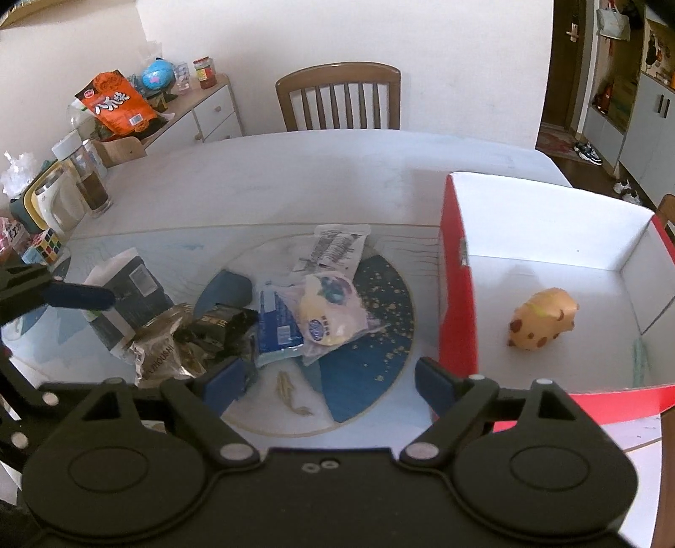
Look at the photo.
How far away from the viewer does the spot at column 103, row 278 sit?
243 millimetres.
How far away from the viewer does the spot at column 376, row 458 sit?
59 millimetres.
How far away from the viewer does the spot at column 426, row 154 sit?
453 millimetres.
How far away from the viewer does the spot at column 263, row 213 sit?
416 millimetres.
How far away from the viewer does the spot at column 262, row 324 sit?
300 millimetres.
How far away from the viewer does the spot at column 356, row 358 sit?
281 millimetres.
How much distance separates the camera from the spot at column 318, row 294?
272 millimetres.
